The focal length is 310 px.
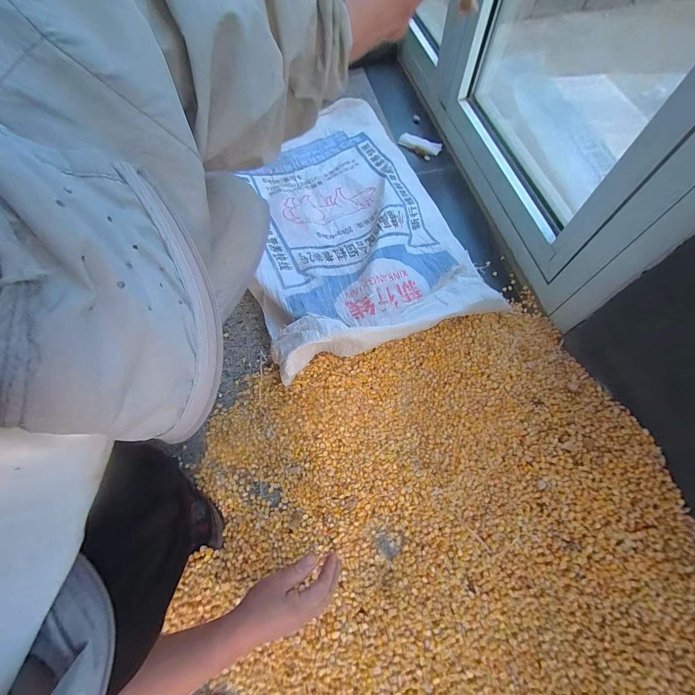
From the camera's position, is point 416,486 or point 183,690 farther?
point 416,486

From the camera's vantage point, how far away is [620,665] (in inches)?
16.15

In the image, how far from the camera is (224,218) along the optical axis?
367mm

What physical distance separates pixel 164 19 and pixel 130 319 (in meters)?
0.169

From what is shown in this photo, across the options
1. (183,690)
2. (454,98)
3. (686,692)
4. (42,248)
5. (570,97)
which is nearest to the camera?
(42,248)

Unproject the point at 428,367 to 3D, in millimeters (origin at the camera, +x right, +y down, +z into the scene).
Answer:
(157, 38, 604)

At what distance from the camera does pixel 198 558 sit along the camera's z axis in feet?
1.576

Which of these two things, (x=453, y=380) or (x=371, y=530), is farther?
(x=453, y=380)

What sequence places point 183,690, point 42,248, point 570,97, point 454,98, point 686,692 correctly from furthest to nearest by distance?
point 570,97 → point 454,98 → point 686,692 → point 183,690 → point 42,248

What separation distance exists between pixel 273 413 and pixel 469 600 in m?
0.424

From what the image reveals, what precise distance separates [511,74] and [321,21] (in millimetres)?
1320

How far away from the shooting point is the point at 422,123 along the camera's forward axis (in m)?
1.026

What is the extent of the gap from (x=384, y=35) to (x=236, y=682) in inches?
33.37

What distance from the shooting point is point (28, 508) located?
0.605 ft

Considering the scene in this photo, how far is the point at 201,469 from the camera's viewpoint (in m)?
0.566

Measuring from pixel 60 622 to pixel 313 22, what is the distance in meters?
0.433

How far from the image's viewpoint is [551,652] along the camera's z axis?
43.9 cm

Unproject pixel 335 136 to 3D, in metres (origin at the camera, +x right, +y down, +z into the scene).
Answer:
(-0.035, -0.629, 0.933)

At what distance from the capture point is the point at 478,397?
0.574 meters

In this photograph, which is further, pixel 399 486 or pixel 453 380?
pixel 453 380

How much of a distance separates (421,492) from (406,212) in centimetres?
60.2

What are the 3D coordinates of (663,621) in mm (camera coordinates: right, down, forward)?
(415, 360, 411)

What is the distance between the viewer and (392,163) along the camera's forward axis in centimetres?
86.2
